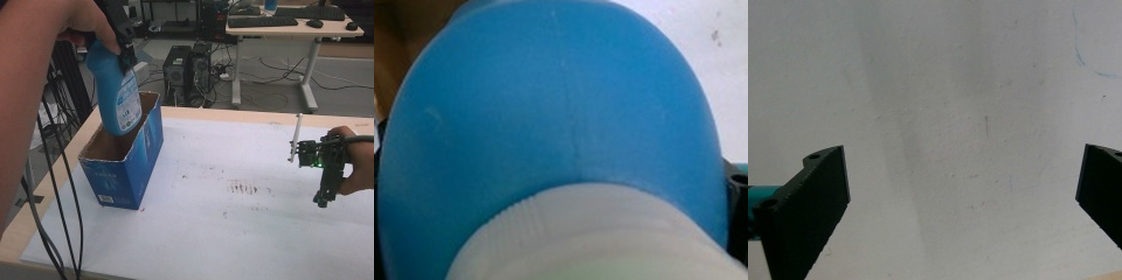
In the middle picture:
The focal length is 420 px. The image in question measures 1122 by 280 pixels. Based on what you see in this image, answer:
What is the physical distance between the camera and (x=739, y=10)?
43.2 cm

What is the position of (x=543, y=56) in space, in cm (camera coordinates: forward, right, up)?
(8.2, -0.4, 1.6)

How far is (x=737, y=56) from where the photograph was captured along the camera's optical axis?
44.5cm

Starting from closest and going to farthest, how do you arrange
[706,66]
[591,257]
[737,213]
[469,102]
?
[591,257] < [469,102] < [737,213] < [706,66]

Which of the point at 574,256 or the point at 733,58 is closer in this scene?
the point at 574,256

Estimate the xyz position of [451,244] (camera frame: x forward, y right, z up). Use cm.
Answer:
(7.6, -2.0, -2.0)

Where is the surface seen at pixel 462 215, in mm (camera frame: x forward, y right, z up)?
(76, -18, -14)

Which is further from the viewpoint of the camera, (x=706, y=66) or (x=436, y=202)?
(x=706, y=66)

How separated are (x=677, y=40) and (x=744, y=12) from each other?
0.070m

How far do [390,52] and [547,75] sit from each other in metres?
0.269

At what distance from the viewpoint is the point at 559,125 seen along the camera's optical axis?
7.9cm

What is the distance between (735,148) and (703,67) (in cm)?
9.7

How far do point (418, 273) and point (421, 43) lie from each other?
1.121 feet

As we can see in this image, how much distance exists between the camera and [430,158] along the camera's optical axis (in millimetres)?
80

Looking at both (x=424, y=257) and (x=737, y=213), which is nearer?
(x=424, y=257)

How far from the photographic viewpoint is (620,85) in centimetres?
8.5

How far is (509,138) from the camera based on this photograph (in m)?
0.078

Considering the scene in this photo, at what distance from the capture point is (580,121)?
8.0 cm

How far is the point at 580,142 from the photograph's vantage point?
0.079m

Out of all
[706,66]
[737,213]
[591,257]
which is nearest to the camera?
[591,257]

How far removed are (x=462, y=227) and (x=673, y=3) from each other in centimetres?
39.4

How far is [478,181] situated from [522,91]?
0.75 inches

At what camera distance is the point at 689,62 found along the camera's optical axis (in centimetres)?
43.9
